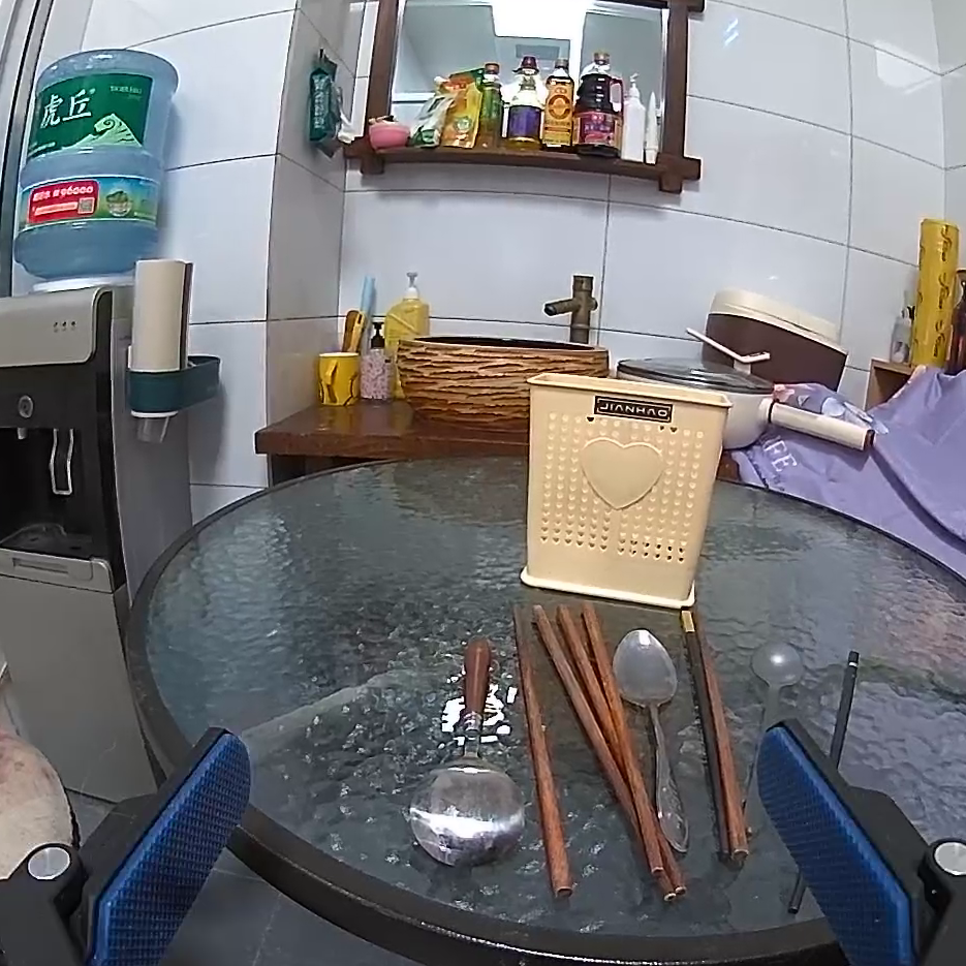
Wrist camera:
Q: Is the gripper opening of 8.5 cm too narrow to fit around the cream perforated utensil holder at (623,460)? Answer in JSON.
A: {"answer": true}
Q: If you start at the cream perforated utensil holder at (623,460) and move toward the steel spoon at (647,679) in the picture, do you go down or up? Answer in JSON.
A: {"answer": "down"}
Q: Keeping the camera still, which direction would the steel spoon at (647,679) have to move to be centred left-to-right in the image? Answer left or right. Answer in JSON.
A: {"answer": "left"}
